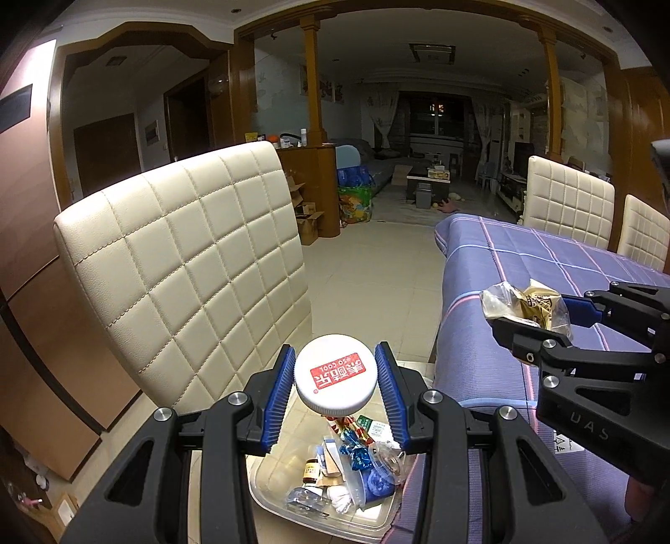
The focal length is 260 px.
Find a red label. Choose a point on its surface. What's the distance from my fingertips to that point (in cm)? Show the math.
Where the fingertips would meet: pixel (334, 351), depth ≈ 13.1 cm
Red label: pixel (345, 367), depth ≈ 11.3 cm
Forward = object depth − fingertip depth = 11.3 − 13.1 = -1.8 cm
Right of the fingertips ≈ 0.5 cm
Down from the fingertips ≈ 0.3 cm
Distance = √(forward² + right² + down²) = √((-1.8)² + 0.5² + 0.3²) = 1.9 cm
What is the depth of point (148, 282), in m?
0.22
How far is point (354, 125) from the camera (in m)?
4.76
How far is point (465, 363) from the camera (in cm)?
23.2
